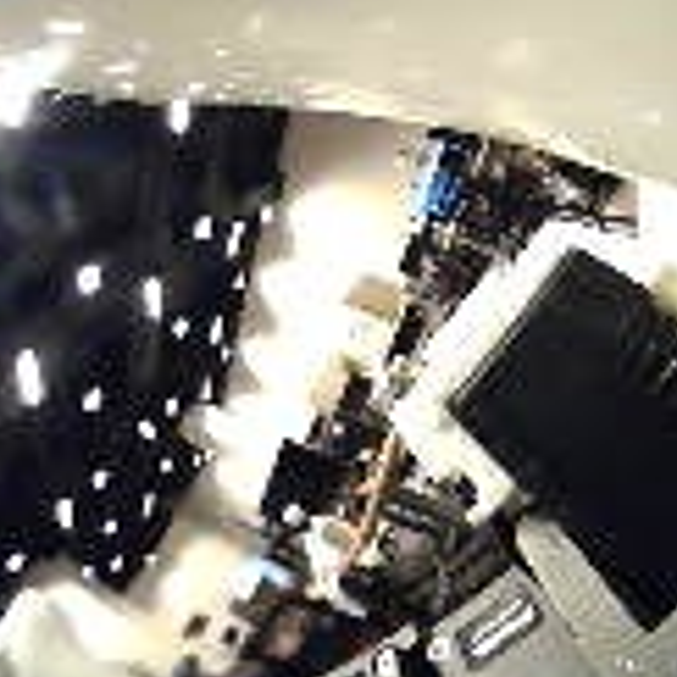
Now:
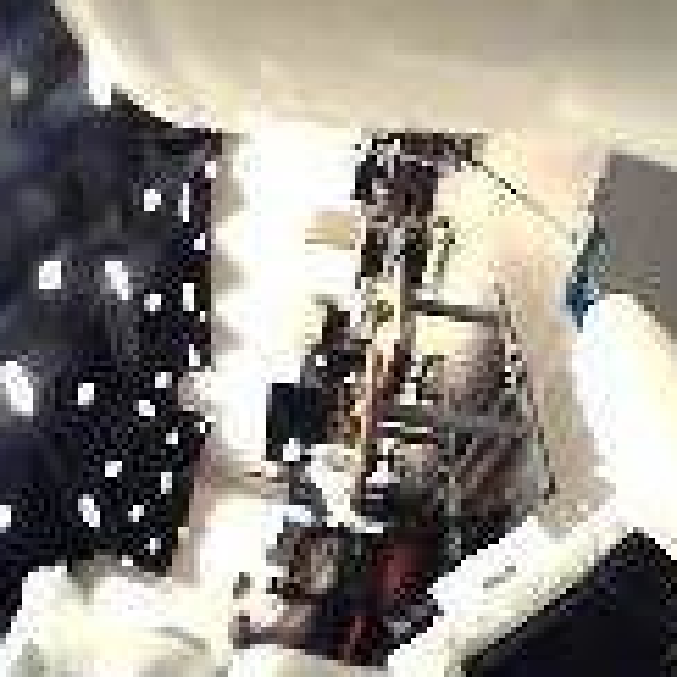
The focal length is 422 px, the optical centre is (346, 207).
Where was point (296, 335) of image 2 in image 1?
[314, 393]
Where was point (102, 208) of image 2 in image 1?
[152, 224]
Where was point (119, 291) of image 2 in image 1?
[149, 309]
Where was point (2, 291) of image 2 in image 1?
[34, 280]
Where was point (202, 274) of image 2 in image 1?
[234, 311]
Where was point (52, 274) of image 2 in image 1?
[90, 278]
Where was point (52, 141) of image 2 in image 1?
[122, 153]
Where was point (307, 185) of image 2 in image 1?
[358, 249]
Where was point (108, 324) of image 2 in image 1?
[130, 340]
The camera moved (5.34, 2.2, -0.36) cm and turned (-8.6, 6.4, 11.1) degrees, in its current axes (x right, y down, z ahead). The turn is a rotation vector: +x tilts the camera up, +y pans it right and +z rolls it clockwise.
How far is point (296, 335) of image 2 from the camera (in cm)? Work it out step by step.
Same point in image 1: (314, 393)
Lens distortion: too large to triangulate
Depth ≈ 612.8 cm
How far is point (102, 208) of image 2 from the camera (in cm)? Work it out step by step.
Same point in image 1: (152, 224)
Lens distortion: too large to triangulate
Depth ≈ 400.9 cm
